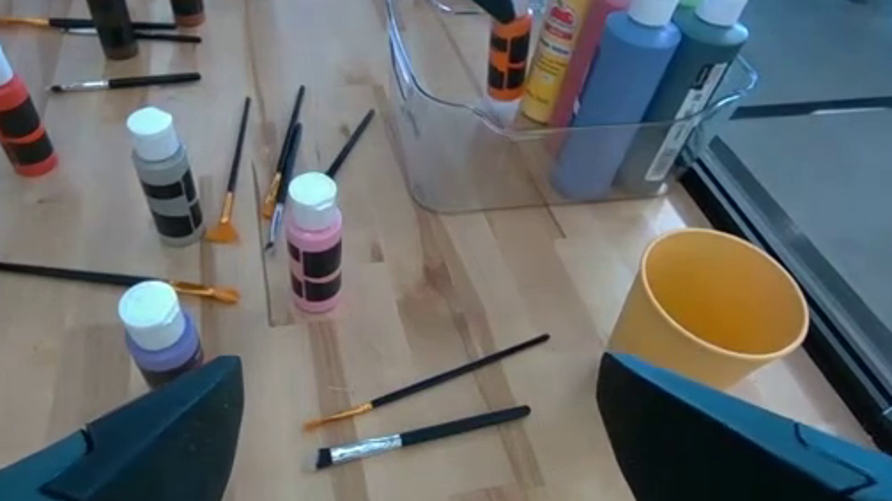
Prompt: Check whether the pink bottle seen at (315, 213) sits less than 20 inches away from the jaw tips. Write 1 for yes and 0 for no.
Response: 1

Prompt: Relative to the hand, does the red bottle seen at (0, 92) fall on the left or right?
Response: Left, no doubt.

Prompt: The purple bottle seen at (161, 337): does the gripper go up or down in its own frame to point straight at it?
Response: For pointing at the purple bottle seen at (161, 337), the required vertical shift in the gripper's frame is down.

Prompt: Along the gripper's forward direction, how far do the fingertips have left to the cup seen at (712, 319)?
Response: 8.2 inches from the fingertips.

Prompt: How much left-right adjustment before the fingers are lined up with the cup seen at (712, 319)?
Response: Probably 7.2 inches right.

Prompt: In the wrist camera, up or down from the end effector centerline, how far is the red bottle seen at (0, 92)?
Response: The red bottle seen at (0, 92) is 1.7 inches up.

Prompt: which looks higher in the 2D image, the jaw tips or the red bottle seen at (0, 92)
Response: The red bottle seen at (0, 92) is higher in the 2D image.

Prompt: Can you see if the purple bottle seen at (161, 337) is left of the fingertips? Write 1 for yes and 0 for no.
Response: 1

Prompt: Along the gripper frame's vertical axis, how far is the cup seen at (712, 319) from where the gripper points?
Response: In the gripper's frame, the vertical correction needed to align with the cup seen at (712, 319) is 3.1 inches down.

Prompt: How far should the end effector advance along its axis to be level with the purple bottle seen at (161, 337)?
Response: 5.8 inches in the pointing direction.

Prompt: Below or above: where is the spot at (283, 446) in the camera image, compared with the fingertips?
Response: The spot at (283, 446) appears below the fingertips in the camera image.

